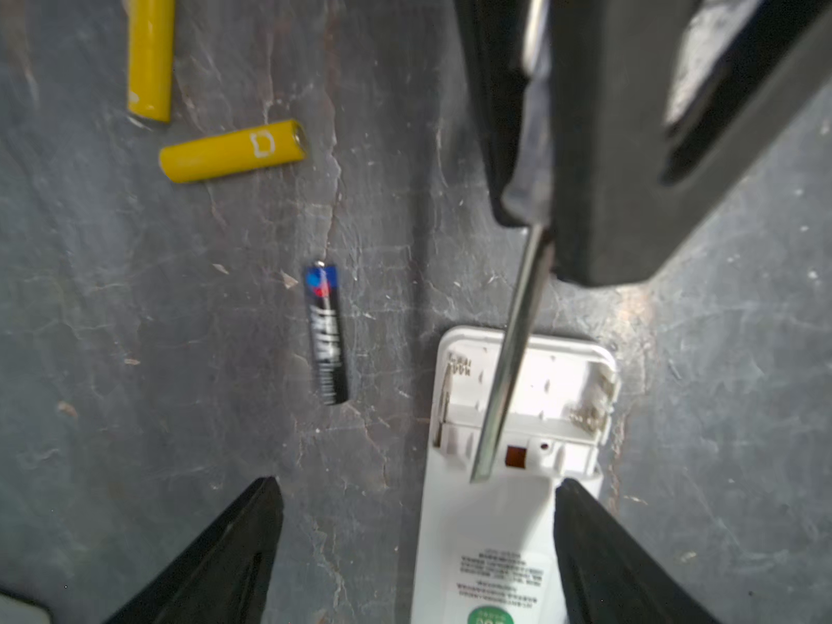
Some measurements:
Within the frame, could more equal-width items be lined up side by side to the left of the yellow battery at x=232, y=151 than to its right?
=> no
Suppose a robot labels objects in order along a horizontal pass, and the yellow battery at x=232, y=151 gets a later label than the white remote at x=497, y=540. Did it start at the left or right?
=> right
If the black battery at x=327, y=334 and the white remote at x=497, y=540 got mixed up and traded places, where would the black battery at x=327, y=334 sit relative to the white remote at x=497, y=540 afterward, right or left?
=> right
